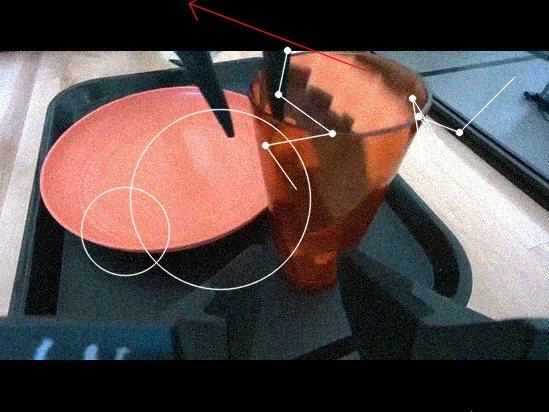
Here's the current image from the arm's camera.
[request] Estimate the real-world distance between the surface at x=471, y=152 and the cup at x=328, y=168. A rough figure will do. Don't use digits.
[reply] thirty-three centimetres
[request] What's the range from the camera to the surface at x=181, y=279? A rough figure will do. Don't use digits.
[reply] twenty-four centimetres
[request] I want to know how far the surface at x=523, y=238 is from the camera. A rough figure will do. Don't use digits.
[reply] twenty-eight centimetres
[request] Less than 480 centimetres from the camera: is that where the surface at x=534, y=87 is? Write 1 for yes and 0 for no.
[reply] 1
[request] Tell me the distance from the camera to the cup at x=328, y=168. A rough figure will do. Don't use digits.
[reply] thirteen centimetres
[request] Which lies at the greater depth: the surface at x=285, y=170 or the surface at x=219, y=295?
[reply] the surface at x=285, y=170
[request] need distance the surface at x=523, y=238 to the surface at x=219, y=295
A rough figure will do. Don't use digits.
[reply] thirty-three centimetres
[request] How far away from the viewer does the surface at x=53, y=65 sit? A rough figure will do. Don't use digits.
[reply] forty-eight centimetres
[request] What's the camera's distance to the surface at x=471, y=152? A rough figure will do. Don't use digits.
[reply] thirty-seven centimetres
